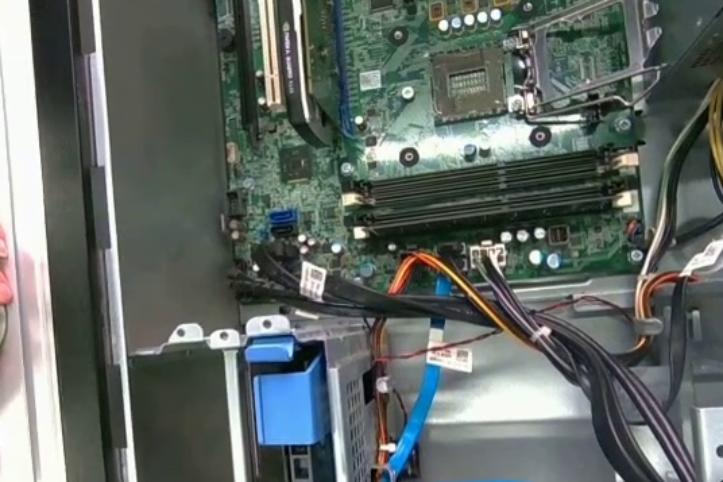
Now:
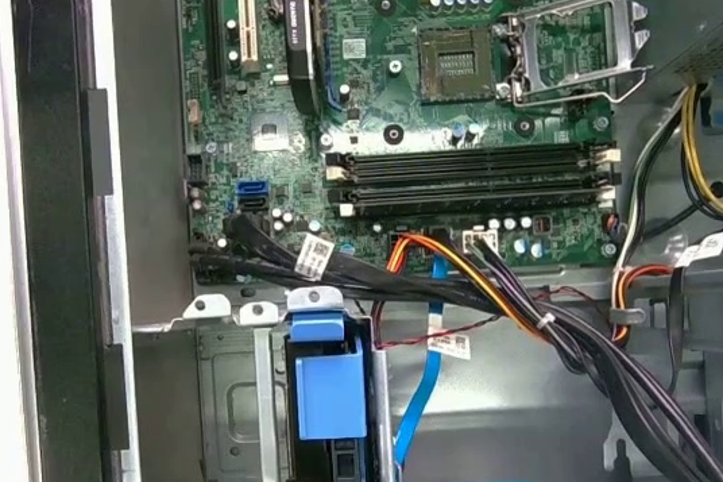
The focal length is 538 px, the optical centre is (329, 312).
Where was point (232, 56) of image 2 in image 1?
[261, 101]
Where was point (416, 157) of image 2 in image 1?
[430, 177]
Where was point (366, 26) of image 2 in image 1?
[380, 57]
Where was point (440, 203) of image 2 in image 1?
[448, 220]
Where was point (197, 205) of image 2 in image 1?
[235, 235]
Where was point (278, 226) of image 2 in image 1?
[303, 249]
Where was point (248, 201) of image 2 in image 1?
[279, 229]
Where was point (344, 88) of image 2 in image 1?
[358, 119]
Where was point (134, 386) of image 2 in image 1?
[129, 397]
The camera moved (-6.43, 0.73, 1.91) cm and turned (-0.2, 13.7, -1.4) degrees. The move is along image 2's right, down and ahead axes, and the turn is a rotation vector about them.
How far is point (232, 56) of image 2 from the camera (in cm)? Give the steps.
In image 1: (261, 101)
Lens distortion: small
Corrected for the turn = (261, 101) rotated by (0.2, -13.7, 1.4) degrees = (129, 83)
Disparity in x = 129 − 232 = -103 px
Pixels from centre = 129 − 329 = -200 px
Depth = (focal length × move right − pixels from centre × move ahead) / disparity = (538 × (-6.43) − (-200) × 1.91) / (-103) = (-3459.34 − (-382)) / (-103) = -3077.34 / (-103) = 29.9 cm
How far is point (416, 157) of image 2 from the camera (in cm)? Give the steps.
In image 1: (430, 177)
Lens distortion: small
Corrected for the turn = (430, 177) rotated by (0.2, -13.7, 1.4) degrees = (303, 178)
Disparity in x = 303 − 416 = -113 px
Pixels from centre = 303 − 329 = -26 px
Depth = (focal length × move right − pixels from centre × move ahead) / disparity = (538 × (-6.43) − (-26) × 1.91) / (-113) = (-3459.34 − (-49.66)) / (-113) = -3409.68 / (-113) = 30.2 cm
